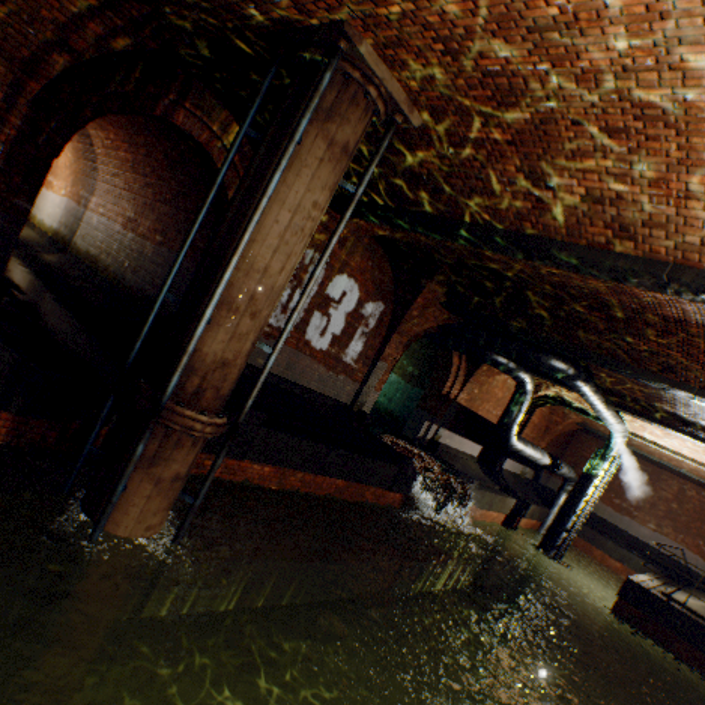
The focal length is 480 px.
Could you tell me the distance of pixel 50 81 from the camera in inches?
273

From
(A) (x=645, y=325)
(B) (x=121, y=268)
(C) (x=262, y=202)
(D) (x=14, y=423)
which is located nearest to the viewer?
(C) (x=262, y=202)

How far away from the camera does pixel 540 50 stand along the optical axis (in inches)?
162

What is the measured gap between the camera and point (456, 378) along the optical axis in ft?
56.5

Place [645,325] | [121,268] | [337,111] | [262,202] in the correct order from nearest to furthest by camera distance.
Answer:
[262,202] → [337,111] → [645,325] → [121,268]

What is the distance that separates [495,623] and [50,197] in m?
25.7

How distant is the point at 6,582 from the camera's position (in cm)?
675

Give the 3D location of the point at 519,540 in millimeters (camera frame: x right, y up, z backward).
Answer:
(7676, -8797, -21996)

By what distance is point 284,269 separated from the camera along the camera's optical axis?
5640 mm

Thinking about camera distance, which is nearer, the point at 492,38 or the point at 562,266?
the point at 492,38

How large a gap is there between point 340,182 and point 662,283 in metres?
3.81

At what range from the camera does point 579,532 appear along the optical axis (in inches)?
975

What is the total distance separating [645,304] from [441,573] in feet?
43.3

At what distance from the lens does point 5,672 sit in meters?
5.35

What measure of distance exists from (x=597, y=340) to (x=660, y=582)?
13525 millimetres

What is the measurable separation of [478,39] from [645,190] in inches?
83.4

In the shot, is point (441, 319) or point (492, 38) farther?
point (441, 319)

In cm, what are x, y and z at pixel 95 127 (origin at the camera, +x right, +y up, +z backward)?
(-807, 695, -1532)

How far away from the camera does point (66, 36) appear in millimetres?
6462

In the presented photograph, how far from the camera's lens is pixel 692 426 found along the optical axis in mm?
12821

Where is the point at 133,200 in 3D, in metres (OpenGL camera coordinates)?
(-6.77, 4.57, -14.88)

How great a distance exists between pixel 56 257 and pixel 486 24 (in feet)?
55.9

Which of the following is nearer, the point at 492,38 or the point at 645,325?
the point at 492,38
